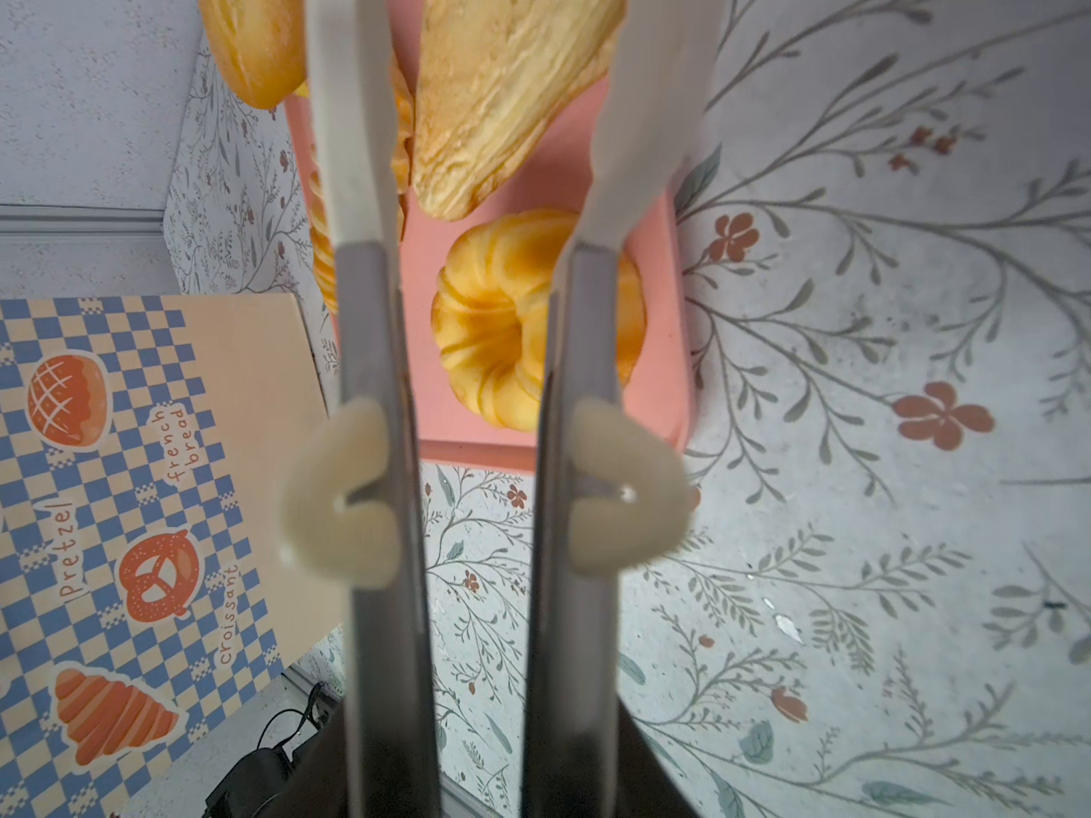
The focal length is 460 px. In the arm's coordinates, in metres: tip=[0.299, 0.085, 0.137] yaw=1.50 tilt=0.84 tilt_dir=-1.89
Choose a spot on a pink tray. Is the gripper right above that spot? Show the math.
Pink tray: at (484, 444)
Spot straight below the gripper: (715, 470)
Offset right in the image ≈ -0.127 m
Offset up in the image ≈ -0.025 m (measured in the arm's xy plane; from this camera angle, the point appears above the landing spot)
Image right, in the arm's axes = (cos(yaw), sin(yaw)) = (cos(1.50), sin(1.50)) = (0.071, 0.997)
Image up, in the arm's axes = (-sin(yaw), cos(yaw)) = (-0.997, 0.071)
Move = offset right * image right + offset up * image up = -0.127 * (0.071, 0.997) + (-0.025) * (-0.997, 0.071) = (0.016, -0.128) m
New position = tip + move = (0.299, 0.085) + (0.016, -0.128) = (0.315, -0.043) m
Length of the move = sqrt(0.016^2 + (-0.128)^2) = 0.129 m
Lined up (within 0.02 m)? 0.129 >= 0.02, so no
